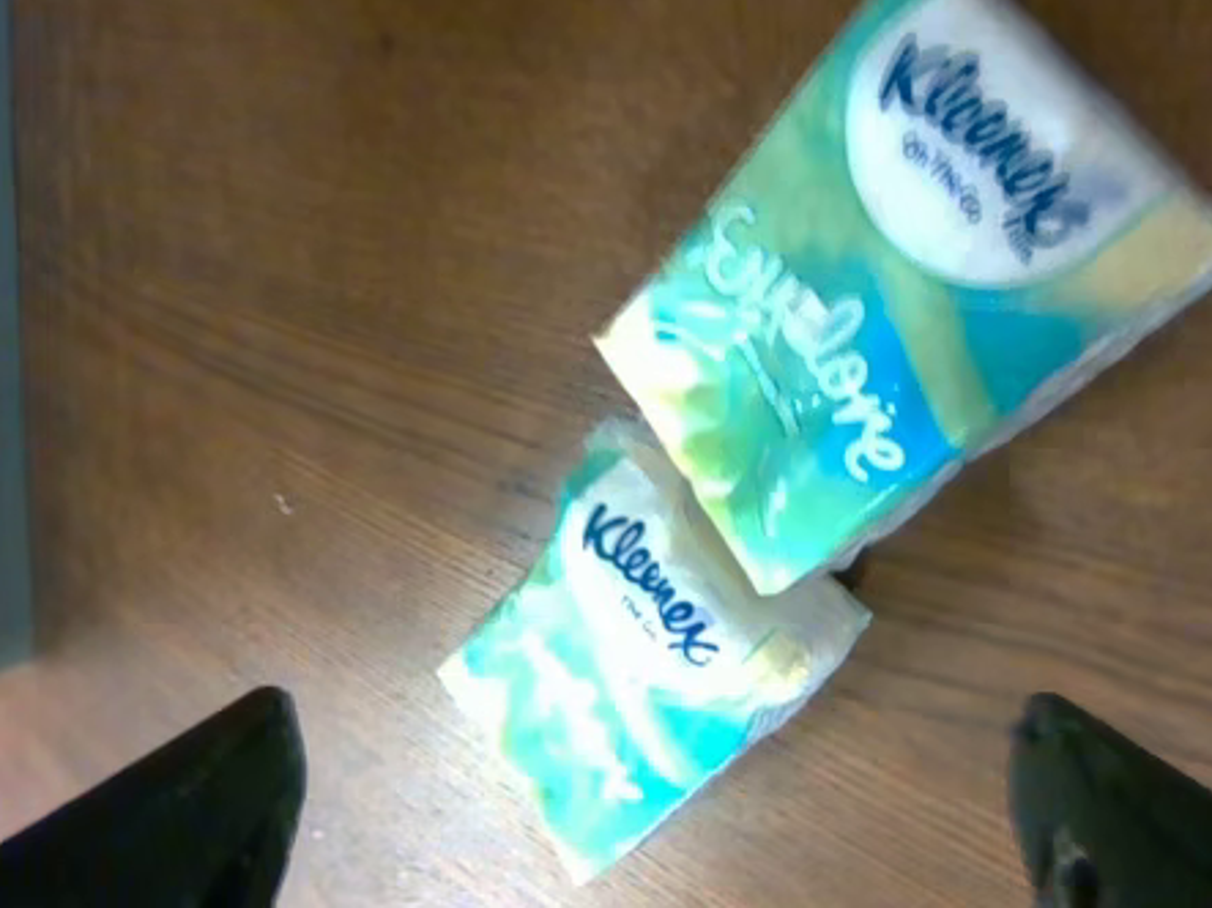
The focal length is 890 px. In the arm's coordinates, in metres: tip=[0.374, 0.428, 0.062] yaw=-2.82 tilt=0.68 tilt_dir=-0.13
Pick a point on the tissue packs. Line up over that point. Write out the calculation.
Tissue packs: at (882, 392)
Where the gripper would land: (844, 603)
Error right in the picture ≈ 0.009 m
Error up in the picture ≈ 0.034 m
Picture right, in the arm's axes = (cos(yaw), sin(yaw)) = (cos(-2.82), sin(-2.82)) = (-0.949, -0.316)
Picture up, in the arm's axes = (-sin(yaw), cos(yaw)) = (0.316, -0.949)
Move = error right · picture right + error up · picture up = 0.009 · (-0.949, -0.316) + 0.034 · (0.316, -0.949) = (0.002, -0.035) m
New position = tip + move = (0.374, 0.428) + (0.002, -0.035) = (0.376, 0.393) m
Length of the move = √(0.002² + (-0.035)²) = 0.035 m
Already lined up (within 0.02 m)? 0.035 ≥ 0.02, so no
